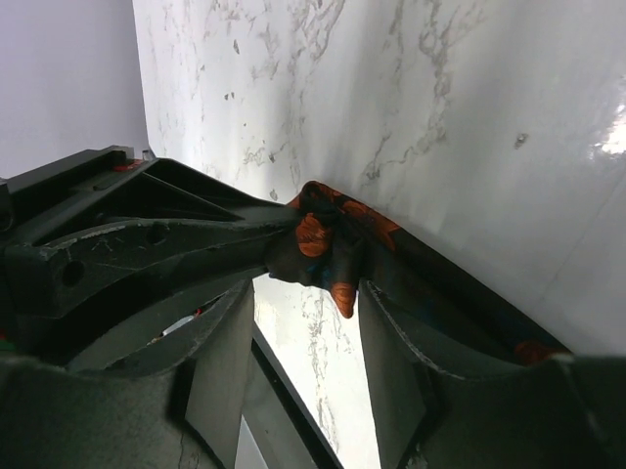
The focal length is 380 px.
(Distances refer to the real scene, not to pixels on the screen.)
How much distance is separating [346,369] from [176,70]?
1.114 ft

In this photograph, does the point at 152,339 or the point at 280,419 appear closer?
the point at 152,339

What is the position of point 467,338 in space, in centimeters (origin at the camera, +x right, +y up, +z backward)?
(5.2, -3.5, -12.8)

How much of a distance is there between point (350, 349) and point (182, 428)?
0.523ft

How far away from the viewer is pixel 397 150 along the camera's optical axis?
0.498 feet

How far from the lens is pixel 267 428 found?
36.9 centimetres

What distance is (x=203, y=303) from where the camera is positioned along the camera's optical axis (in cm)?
16.7

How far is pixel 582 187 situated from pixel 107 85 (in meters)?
0.65

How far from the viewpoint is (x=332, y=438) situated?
260 millimetres

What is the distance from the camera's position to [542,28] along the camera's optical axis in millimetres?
99

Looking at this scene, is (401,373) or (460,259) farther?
(460,259)

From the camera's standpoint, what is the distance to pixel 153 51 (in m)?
0.46

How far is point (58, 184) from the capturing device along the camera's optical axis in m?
0.14

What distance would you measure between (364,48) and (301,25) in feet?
0.17

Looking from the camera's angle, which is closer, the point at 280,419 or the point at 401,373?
the point at 401,373

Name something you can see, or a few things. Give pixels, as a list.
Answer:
- tie (460,293)

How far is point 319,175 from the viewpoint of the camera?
0.20m

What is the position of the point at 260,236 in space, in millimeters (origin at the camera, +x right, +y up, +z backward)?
(-23, -1, -173)
